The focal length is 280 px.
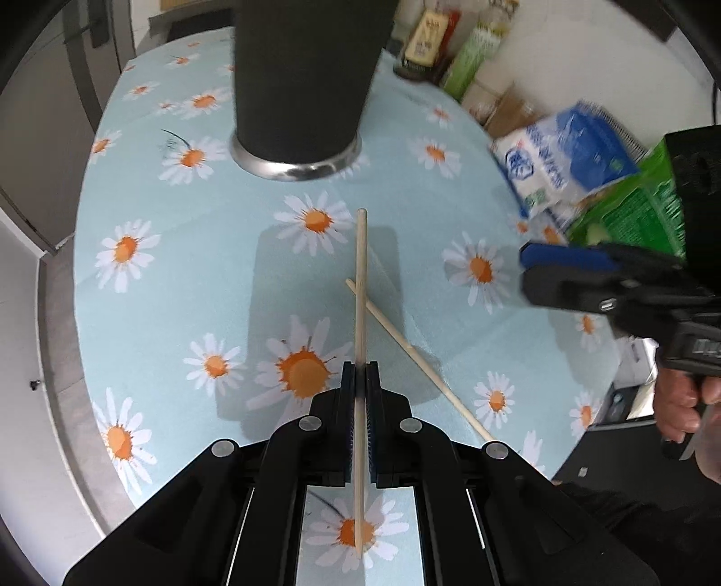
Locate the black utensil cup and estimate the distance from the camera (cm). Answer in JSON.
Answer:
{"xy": [302, 81], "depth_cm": 12.5}

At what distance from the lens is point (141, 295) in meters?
0.141

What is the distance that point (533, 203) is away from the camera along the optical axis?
0.249m

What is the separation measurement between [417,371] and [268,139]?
7.50 inches

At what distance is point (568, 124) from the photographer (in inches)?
7.97

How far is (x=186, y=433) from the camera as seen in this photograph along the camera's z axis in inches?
4.84

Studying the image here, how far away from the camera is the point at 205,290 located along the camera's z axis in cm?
15.4

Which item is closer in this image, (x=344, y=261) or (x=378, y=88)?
(x=344, y=261)

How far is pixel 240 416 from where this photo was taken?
0.444 ft

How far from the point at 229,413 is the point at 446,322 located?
15.0cm

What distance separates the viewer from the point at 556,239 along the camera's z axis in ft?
0.845

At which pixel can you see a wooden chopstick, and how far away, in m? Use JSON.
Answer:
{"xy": [361, 289], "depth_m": 0.146}

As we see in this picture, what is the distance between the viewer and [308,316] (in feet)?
0.541

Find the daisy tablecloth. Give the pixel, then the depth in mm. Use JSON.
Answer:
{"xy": [180, 280], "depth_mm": 152}

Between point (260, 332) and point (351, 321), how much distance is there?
0.183 ft

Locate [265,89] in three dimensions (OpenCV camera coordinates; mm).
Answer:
(-61, -132, 129)

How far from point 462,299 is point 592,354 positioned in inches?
7.18

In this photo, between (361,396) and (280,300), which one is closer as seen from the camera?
(361,396)

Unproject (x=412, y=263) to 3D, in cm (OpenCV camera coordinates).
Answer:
(3.6, -2.7, 19.5)

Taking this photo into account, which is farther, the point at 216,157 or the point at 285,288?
the point at 216,157
